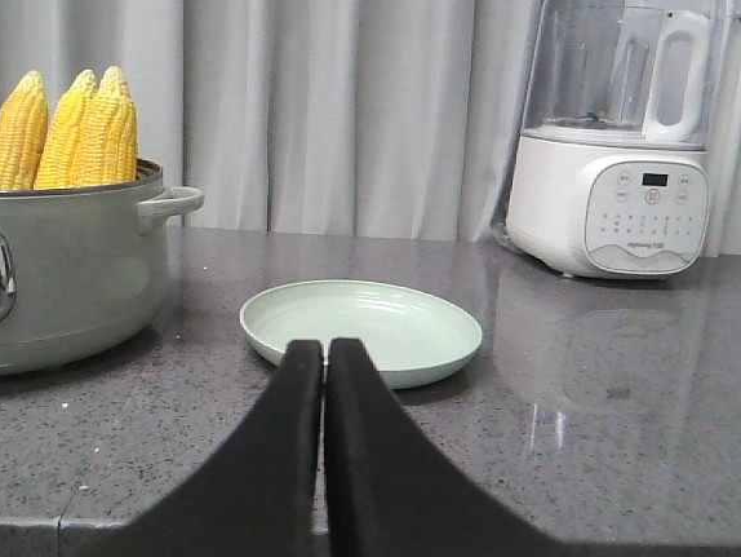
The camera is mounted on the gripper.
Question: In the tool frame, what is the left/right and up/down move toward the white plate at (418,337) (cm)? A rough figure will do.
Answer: 8 cm right and 21 cm down

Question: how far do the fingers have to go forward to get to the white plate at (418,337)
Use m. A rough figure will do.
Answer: 0.37 m

